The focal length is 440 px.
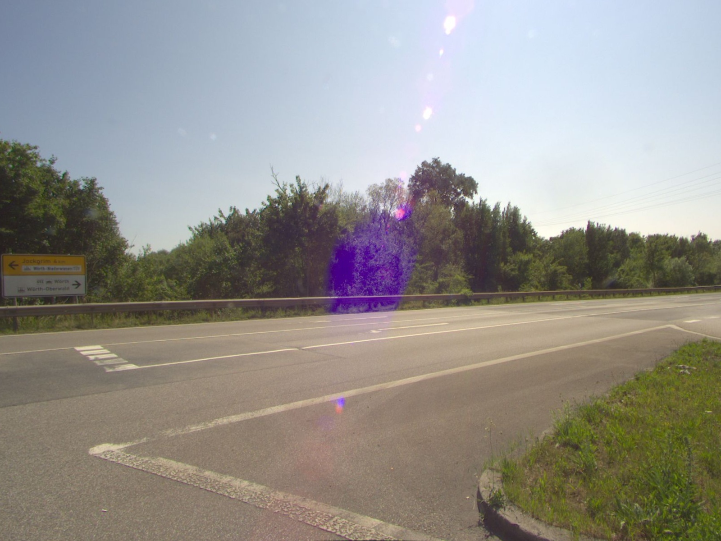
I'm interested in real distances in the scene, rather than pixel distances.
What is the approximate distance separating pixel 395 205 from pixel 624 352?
46.2m

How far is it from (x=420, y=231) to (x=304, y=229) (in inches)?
1559

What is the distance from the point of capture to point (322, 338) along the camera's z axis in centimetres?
1192

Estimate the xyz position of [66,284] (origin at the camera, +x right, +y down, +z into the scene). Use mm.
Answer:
(-9690, 447, 14745)

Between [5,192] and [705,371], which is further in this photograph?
[5,192]

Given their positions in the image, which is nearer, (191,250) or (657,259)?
(191,250)

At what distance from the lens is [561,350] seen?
31.5ft

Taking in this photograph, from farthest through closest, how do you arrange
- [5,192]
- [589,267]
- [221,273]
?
1. [589,267]
2. [221,273]
3. [5,192]

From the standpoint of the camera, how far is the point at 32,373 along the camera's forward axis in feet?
24.1

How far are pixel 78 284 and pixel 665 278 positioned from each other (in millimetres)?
59335

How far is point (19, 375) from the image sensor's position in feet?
23.4

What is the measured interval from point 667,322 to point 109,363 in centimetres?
1840

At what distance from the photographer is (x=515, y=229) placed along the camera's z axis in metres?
59.4

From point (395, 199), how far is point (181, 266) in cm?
2562

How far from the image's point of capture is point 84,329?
535 inches

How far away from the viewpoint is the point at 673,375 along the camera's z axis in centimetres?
649

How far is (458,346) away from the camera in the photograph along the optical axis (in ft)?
34.5

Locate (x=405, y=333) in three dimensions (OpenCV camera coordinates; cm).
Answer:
(133, 179, 1296)

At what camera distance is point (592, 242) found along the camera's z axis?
2593 inches

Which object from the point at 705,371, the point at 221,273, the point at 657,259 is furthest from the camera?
the point at 657,259

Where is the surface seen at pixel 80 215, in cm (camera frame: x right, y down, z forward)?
(-1252, -238, 2007)

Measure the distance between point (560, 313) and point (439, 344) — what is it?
41.6ft

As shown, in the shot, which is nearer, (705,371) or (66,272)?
(705,371)
